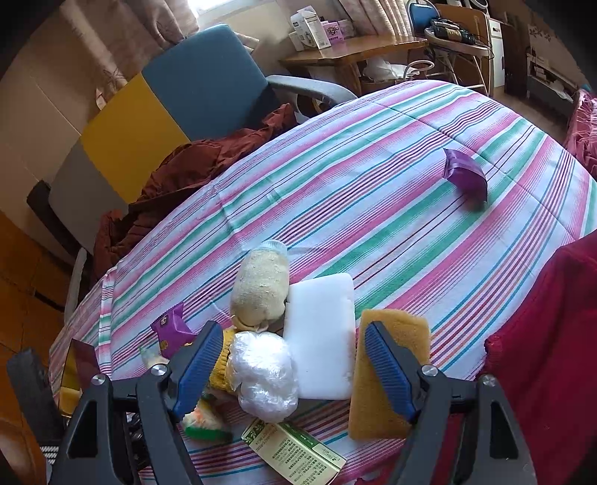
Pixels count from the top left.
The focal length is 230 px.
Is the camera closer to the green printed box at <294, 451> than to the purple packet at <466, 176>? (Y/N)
Y.
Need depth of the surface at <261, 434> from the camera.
Roughly 127mm.
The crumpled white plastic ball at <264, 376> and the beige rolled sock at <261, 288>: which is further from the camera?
The beige rolled sock.
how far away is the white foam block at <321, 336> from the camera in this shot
Roughly 160mm.
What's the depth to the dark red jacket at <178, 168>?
Roughly 441mm.
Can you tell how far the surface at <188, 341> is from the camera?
Roughly 210mm.
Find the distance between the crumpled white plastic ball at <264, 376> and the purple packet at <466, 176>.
Roughly 250mm.
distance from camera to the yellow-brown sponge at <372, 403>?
Roughly 104mm.
